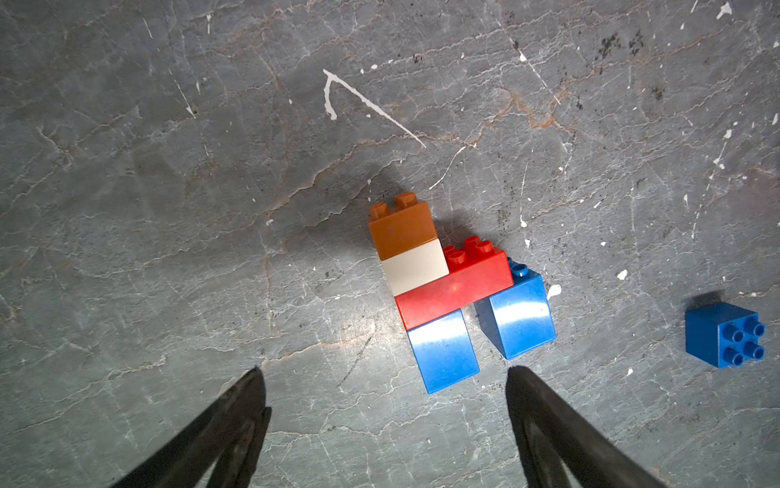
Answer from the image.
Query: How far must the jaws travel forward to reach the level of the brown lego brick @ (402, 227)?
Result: 6.1 centimeters in the pointing direction.
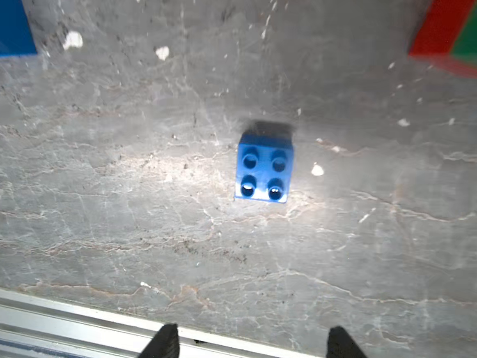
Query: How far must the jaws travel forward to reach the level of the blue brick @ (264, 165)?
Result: 8.1 centimeters in the pointing direction.
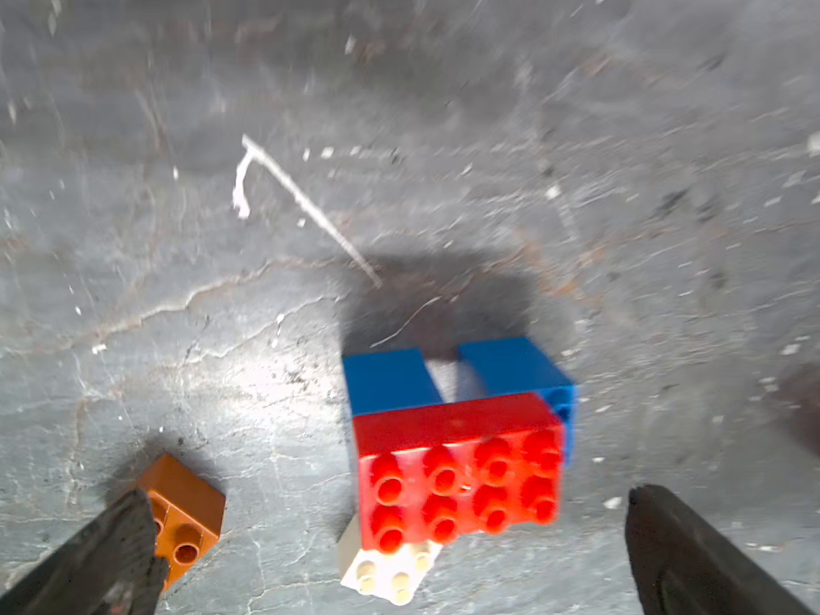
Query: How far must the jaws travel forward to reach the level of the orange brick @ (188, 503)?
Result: 5.6 centimeters in the pointing direction.
